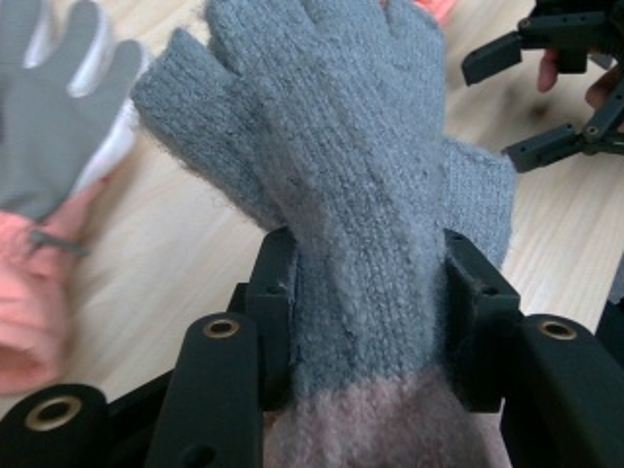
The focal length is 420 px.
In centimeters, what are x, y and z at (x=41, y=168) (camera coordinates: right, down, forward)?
(-12.2, -3.0, 19.4)

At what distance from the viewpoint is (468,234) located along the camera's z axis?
123 mm

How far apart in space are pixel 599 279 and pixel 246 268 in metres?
0.242

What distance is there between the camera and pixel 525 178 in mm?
306

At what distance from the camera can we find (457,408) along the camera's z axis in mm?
79

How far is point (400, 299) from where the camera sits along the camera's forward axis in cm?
8.2

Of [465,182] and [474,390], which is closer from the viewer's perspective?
[474,390]

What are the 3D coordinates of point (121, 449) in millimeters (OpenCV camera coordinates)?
(-28, 32, 64)

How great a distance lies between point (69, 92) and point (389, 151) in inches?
7.89

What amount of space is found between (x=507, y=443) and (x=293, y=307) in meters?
0.046

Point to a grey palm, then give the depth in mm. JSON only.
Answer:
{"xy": [0, 147], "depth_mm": 192}

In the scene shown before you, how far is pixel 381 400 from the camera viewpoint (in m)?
0.078

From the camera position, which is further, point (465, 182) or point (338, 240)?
point (465, 182)

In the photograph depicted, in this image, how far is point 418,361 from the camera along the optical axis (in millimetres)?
80

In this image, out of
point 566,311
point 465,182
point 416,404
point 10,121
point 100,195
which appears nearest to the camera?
point 416,404

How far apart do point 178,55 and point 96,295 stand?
0.508ft

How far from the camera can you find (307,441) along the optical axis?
0.257 feet

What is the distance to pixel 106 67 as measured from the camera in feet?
0.772

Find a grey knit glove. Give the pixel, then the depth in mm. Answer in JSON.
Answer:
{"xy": [351, 184], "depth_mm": 87}
